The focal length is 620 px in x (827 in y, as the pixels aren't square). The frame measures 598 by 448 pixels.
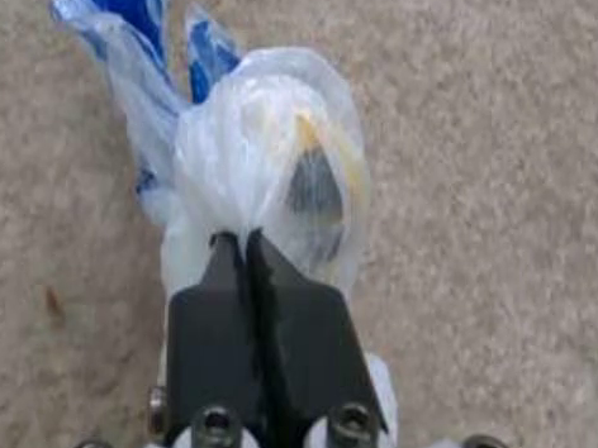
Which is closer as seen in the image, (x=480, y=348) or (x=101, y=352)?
(x=101, y=352)

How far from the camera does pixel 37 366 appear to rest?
0.603 feet

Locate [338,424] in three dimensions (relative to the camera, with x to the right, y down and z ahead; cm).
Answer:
(0.5, 2.2, 9.3)

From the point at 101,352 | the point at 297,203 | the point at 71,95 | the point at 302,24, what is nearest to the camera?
the point at 297,203

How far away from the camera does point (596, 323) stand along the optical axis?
0.258 m

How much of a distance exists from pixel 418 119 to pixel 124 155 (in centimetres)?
12.8

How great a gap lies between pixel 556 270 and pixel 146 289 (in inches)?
6.40

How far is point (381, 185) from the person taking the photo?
0.845ft

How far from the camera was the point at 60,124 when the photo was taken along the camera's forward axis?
226mm

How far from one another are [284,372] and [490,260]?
17.0cm

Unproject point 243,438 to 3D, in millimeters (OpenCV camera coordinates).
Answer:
(-9, 24, 92)

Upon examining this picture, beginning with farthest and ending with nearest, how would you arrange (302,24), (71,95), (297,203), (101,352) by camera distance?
(302,24) > (71,95) > (101,352) > (297,203)

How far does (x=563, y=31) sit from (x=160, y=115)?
0.238 m

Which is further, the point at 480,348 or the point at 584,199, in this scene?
the point at 584,199

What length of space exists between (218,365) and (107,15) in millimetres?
109

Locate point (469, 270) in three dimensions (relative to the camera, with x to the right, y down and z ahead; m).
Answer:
(0.063, 0.014, 0.252)

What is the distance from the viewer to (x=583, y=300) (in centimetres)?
26.1

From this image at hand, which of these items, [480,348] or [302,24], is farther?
[302,24]

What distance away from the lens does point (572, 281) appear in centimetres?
26.4

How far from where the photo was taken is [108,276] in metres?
0.205

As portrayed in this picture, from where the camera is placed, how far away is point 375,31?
298 millimetres

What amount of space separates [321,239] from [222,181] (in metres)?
0.026

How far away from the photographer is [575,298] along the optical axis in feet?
0.855
